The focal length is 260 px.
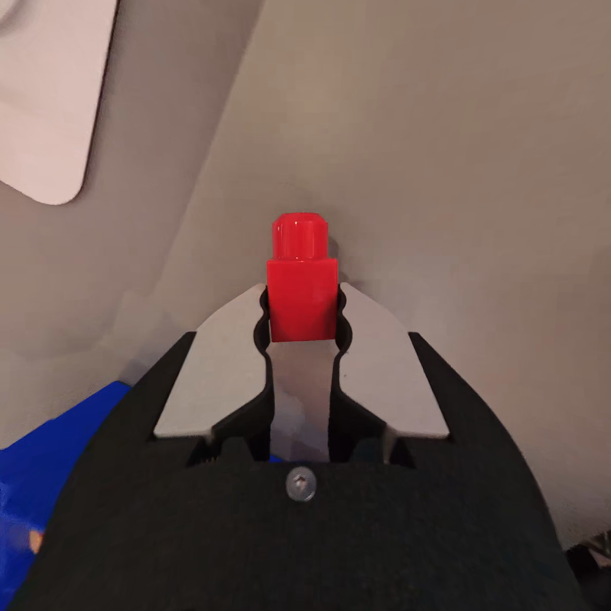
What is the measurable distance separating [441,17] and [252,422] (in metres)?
0.190

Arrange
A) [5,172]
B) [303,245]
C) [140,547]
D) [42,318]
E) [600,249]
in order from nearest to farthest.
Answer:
[140,547]
[303,245]
[600,249]
[5,172]
[42,318]

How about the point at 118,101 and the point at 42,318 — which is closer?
the point at 118,101

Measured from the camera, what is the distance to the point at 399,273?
164 millimetres

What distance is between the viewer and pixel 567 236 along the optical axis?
0.144 meters

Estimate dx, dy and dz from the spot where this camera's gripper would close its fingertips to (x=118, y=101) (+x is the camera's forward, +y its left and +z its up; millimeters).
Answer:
(5, 107, 109)

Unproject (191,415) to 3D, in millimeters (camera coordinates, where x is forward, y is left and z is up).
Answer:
(65, 29, -28)

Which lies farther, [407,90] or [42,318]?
[42,318]

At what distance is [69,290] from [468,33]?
0.968 ft

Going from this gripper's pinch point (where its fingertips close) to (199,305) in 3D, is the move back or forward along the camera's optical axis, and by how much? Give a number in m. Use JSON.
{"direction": "forward", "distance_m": 0.047}

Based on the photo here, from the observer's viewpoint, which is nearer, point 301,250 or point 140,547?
point 140,547

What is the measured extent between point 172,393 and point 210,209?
0.129 m

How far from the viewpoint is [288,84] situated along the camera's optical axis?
0.136 meters

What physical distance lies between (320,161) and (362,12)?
65 mm

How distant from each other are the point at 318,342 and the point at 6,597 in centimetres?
35.2

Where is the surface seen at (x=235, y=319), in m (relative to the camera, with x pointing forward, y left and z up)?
(0.100, 0.027, -0.005)

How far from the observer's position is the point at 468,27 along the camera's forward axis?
4.70 inches

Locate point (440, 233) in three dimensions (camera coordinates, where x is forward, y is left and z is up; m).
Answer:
(0.152, -0.080, 0.043)

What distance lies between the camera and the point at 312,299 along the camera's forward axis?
116 mm

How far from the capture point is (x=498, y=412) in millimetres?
191

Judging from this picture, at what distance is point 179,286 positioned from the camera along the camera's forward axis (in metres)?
0.186

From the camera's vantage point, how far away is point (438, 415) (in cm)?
6.5

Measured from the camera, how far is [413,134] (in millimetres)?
137

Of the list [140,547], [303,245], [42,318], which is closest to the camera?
[140,547]

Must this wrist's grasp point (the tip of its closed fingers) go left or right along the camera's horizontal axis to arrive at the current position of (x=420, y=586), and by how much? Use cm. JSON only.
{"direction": "right", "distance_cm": 1.8}

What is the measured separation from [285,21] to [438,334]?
195 mm

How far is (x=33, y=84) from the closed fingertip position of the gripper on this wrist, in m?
0.194
